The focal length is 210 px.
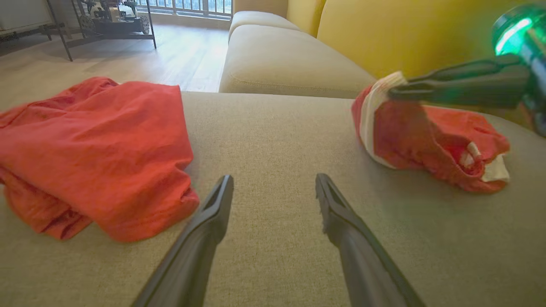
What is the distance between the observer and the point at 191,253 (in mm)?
65

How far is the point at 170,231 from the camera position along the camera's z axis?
0.175 meters

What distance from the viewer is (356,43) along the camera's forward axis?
3.035 feet

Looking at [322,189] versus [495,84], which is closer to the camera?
[322,189]

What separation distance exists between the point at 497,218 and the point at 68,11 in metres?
3.067

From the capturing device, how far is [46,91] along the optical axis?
105.9cm

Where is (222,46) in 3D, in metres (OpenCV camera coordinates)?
(-0.496, -1.015, 2.100)

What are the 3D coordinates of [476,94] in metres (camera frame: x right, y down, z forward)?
(0.148, -0.038, 0.143)

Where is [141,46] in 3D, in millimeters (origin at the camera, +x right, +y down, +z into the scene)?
(-1168, -906, 1847)

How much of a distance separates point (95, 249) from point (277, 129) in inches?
9.37

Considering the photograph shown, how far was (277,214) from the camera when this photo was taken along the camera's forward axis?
198 mm

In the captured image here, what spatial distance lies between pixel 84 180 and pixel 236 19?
180.7 cm

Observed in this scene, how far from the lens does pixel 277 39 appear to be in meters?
1.010

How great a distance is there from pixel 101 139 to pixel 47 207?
0.065 metres

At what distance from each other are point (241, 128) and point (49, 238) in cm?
22.7

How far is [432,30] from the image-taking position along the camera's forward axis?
0.574 meters

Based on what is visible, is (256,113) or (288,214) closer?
(288,214)

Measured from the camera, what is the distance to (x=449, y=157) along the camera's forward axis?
9.24 inches

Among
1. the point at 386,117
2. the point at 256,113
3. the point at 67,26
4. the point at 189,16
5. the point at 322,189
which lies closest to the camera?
the point at 322,189

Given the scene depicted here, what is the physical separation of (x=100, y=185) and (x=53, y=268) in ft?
0.226

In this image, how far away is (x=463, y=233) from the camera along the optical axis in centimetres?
20.4

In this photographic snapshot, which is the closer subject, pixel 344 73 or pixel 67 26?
pixel 344 73

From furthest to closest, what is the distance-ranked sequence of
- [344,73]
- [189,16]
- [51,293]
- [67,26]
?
[189,16], [67,26], [344,73], [51,293]
